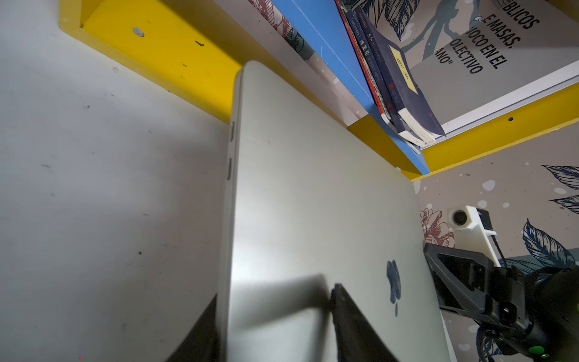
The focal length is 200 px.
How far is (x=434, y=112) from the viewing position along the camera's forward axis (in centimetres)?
36.3

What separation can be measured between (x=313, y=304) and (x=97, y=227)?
149 mm

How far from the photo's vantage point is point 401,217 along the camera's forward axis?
20.7cm

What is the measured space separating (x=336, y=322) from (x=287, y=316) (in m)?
0.023

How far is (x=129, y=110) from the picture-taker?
0.180 m

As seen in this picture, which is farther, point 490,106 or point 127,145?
point 490,106

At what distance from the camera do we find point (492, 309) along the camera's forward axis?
0.222 metres

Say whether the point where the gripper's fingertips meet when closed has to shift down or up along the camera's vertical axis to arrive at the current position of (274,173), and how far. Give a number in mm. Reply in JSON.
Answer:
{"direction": "up", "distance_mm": 52}

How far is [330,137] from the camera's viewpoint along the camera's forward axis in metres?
0.132

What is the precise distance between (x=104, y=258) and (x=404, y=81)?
0.394 m

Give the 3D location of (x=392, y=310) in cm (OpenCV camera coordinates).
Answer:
(7.8, 9.1, 14.7)

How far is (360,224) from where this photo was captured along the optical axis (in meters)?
0.138

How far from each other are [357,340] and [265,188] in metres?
0.056

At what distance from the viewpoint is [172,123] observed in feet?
0.673

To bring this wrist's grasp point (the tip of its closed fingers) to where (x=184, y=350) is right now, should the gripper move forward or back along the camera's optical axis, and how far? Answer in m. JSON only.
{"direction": "back", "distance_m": 0.035}

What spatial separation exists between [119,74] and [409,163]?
0.457 meters

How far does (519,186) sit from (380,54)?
26.87 inches

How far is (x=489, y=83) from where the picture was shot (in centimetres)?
31.6

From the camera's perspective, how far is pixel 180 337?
147 millimetres

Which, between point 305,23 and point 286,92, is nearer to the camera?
point 286,92

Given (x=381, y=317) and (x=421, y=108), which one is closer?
(x=381, y=317)

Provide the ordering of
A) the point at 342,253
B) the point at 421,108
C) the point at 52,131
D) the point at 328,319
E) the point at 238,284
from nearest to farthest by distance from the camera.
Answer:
the point at 238,284, the point at 328,319, the point at 342,253, the point at 52,131, the point at 421,108

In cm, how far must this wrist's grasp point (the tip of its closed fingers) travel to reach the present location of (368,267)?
6.6

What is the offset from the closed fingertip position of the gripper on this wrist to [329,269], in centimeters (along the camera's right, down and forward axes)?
(2.2, -0.7, 0.6)

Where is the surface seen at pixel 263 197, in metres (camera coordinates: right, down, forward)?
(-0.009, 0.007, 0.081)

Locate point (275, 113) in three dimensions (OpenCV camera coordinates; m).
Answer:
(-0.005, -0.028, 0.096)

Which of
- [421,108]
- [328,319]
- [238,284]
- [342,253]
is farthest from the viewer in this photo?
[421,108]
